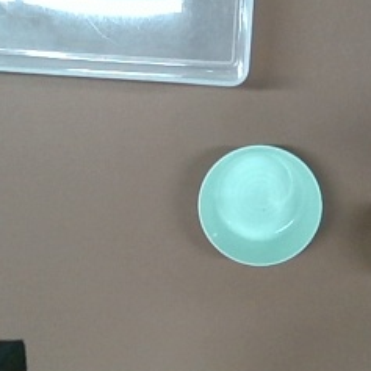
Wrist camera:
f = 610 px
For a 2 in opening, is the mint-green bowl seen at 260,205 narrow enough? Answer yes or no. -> no
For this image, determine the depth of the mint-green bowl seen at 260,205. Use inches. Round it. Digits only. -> 25
